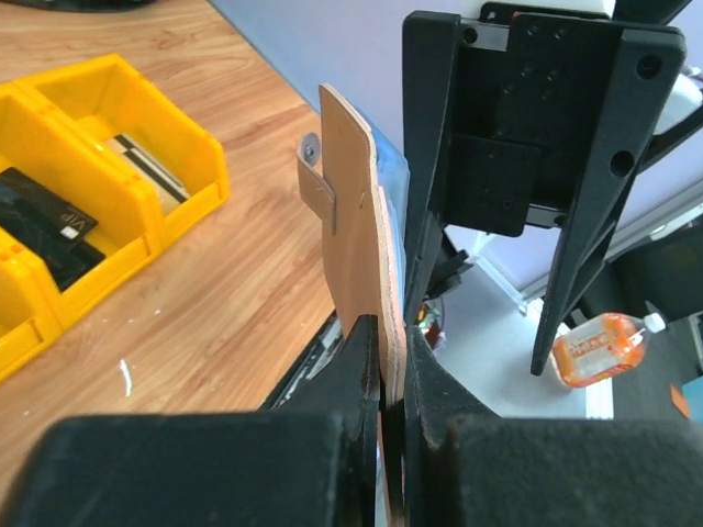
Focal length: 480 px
**Question:** Does the spot at [562, 219] sit beyond the 50 cm mark from the camera?
**Answer:** Nope

**Question:** depth check: the spot at [288, 391] beyond the black wallet @ [26, 214]?
**Answer:** Yep

**Question:** So is the spot at [539, 198] further from the camera than 13 cm, would you say?
**Answer:** Yep

**Question:** Is the spot at [666, 62] more in the foreground than the spot at [35, 318]?
**Answer:** Yep

